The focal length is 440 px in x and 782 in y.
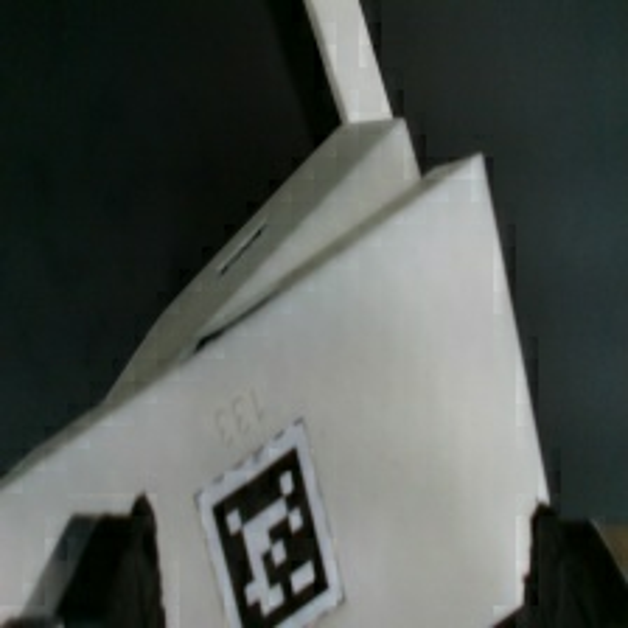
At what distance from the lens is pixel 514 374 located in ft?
0.32

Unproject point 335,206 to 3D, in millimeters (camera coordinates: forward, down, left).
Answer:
(122, -16, -5)

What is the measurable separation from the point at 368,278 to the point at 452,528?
3.8cm

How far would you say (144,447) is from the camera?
92 mm

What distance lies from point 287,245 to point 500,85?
18.7cm

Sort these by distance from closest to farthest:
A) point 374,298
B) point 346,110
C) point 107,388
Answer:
point 374,298 < point 346,110 < point 107,388

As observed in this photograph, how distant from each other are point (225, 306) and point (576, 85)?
0.24 meters

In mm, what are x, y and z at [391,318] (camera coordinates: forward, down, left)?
(94, 1, -15)

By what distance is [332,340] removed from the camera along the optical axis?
9.3 centimetres

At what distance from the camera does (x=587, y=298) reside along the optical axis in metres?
0.28

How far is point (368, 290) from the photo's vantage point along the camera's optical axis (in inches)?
3.65

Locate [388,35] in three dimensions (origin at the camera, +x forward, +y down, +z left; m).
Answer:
(0.248, -0.086, -0.039)

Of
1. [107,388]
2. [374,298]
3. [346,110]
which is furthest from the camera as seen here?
[107,388]

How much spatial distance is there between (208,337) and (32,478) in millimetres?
39

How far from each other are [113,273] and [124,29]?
7.5 centimetres

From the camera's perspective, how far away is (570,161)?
0.27 metres

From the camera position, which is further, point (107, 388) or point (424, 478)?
point (107, 388)

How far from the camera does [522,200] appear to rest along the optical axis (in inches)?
10.49

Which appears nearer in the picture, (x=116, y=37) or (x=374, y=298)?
(x=374, y=298)

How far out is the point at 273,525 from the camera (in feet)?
0.32

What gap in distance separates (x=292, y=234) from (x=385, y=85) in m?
0.15

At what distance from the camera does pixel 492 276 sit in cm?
9.5
